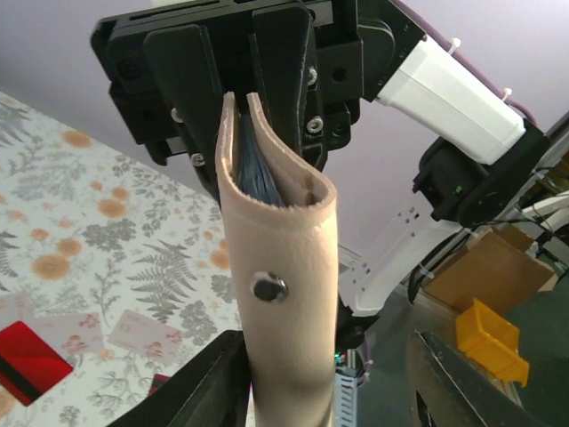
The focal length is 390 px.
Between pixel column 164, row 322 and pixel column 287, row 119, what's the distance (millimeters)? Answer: 504 millimeters
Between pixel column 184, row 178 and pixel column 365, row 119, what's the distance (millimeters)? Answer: 381 millimeters
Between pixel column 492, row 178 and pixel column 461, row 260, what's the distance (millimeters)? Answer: 563 millimeters
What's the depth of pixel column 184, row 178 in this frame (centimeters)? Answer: 80.1 centimeters
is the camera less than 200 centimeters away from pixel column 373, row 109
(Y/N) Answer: Y
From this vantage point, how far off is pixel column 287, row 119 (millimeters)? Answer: 112 millimeters
